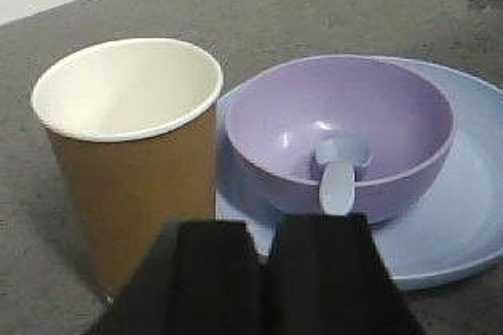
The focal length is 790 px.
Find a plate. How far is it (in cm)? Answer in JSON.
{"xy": [492, 197], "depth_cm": 46.9}
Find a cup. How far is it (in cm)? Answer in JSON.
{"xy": [126, 109], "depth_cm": 41.1}
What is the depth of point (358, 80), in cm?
51.5
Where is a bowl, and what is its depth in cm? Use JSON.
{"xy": [304, 101], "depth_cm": 51.6}
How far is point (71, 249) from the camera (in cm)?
46.2
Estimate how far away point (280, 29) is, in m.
0.688
